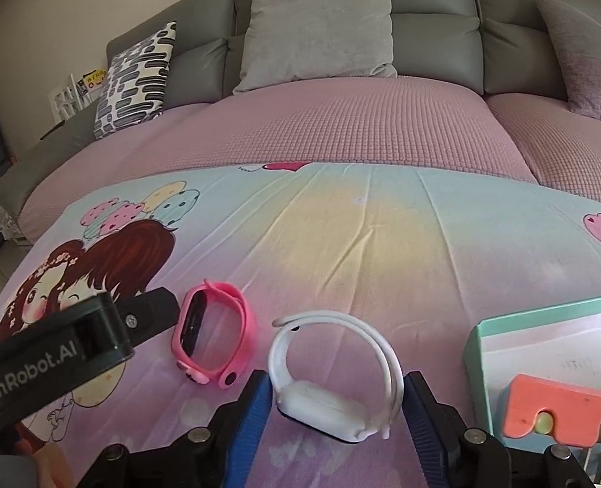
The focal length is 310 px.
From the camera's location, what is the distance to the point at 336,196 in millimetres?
253

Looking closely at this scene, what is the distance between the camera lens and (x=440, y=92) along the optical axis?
523 mm

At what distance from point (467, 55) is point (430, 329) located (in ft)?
2.699

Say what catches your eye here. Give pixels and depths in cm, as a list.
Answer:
- cartoon blanket (378, 255): 19.5 cm
- pink sofa cover (353, 121): 40.0 cm
- orange block (561, 411): 7.7 cm

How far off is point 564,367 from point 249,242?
0.226 meters

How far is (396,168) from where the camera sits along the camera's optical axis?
0.922ft

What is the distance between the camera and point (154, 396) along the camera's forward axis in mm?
152

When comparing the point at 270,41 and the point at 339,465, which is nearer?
the point at 339,465

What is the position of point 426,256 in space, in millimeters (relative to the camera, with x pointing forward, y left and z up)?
(186, -81, -7)

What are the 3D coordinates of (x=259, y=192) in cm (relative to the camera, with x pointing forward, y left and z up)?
(28.4, 3.9, 5.0)

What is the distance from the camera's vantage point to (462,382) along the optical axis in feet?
0.400

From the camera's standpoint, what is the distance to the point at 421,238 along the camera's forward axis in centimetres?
19.9

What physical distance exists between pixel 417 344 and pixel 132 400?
17.6 centimetres

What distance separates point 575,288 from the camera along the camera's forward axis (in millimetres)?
137

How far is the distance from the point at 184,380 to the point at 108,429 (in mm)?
69

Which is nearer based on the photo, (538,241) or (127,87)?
(538,241)

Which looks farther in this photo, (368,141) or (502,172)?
(368,141)

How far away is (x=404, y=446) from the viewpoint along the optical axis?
10.7 cm
